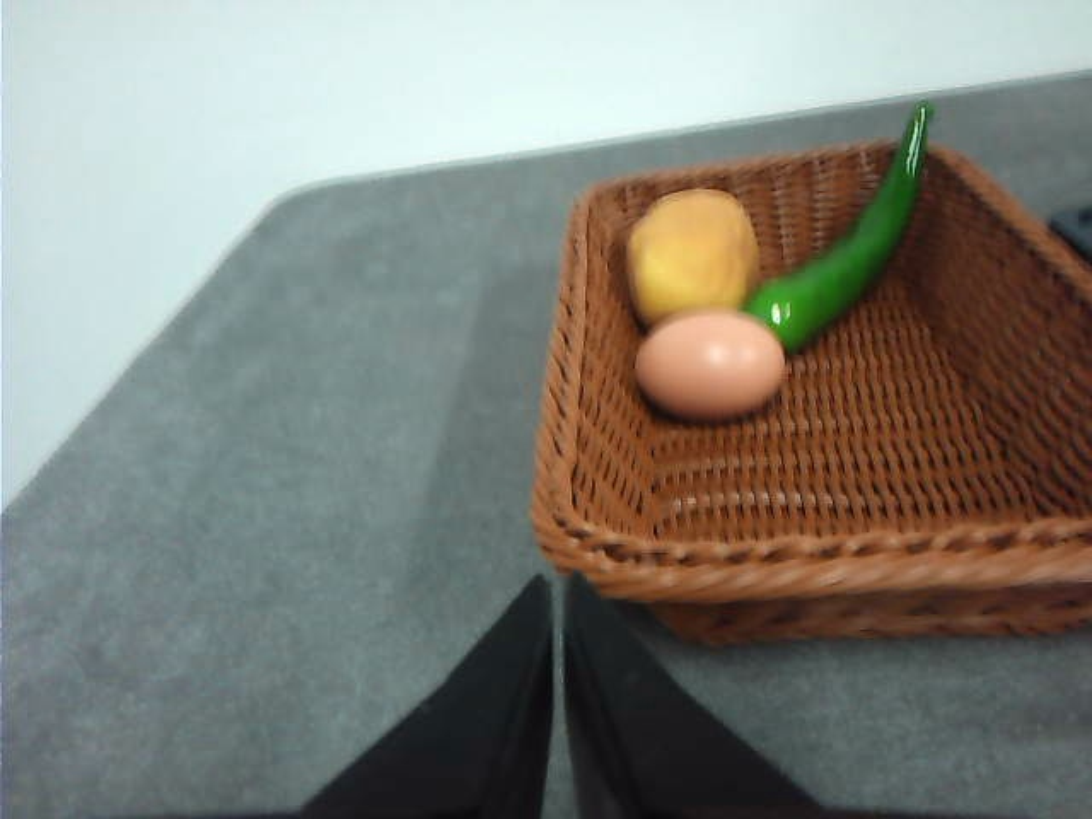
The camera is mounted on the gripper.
Calculate the distance from the green pepper at [845, 265] to the wicker basket at [819, 514]. Report lengths in mm. Format: JSON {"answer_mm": 137}
What would you say the width of the egg is? Report lengths in mm. Format: JSON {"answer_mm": 59}
Is it the wicker basket or the green pepper that's farther from the camera? Format: JSON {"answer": "green pepper"}
Give me the range from the camera to the egg. Report lengths in mm. Format: JSON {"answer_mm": 301}
